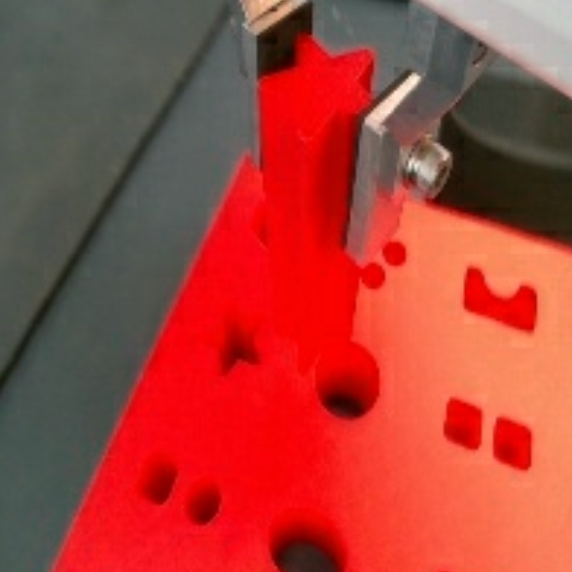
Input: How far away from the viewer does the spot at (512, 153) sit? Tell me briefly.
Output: In this image, the depth of the spot at (512, 153) is roughly 31.6 cm.
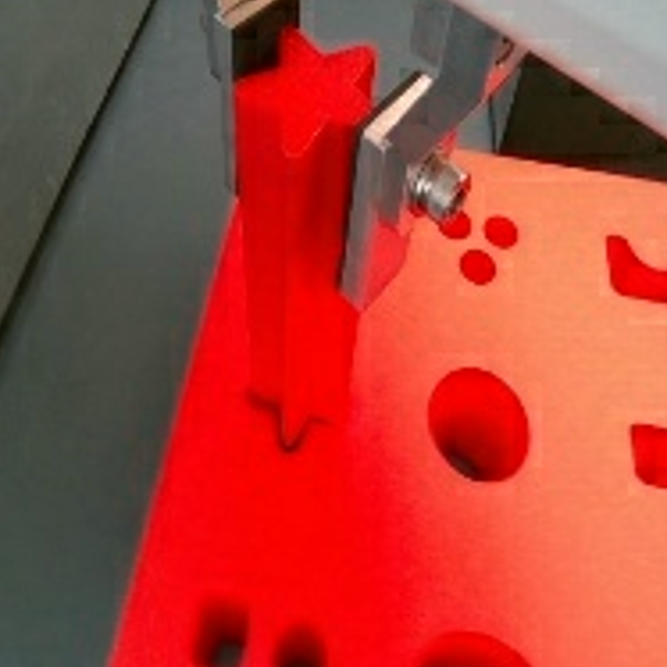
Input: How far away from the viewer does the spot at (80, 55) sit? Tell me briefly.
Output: In this image, the depth of the spot at (80, 55) is roughly 34.3 cm.
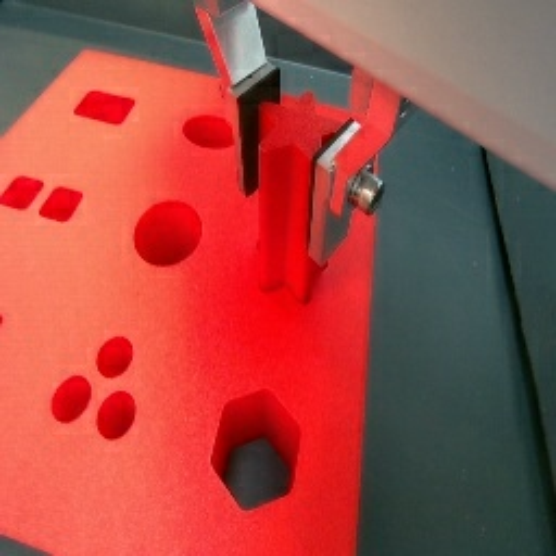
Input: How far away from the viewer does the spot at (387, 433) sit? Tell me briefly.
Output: In this image, the depth of the spot at (387, 433) is roughly 19.2 cm.
